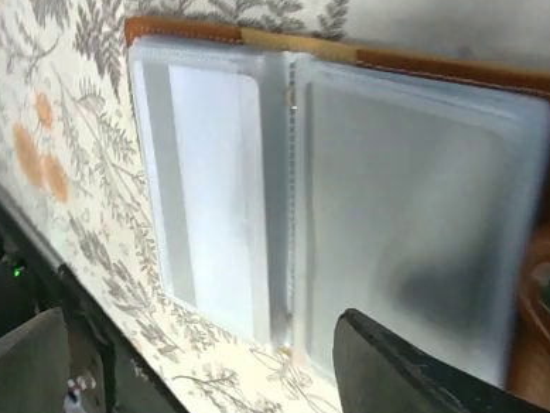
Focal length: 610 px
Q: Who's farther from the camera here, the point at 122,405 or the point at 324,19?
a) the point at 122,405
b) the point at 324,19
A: a
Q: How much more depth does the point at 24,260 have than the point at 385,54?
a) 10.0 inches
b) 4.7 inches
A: a
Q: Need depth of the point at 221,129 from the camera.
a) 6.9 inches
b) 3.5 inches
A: a
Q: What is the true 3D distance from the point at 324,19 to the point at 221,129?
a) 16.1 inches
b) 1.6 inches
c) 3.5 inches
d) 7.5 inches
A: b
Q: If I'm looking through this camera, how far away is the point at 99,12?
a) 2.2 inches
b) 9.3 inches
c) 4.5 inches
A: b
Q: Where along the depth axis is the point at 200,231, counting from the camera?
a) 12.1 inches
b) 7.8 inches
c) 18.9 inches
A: b
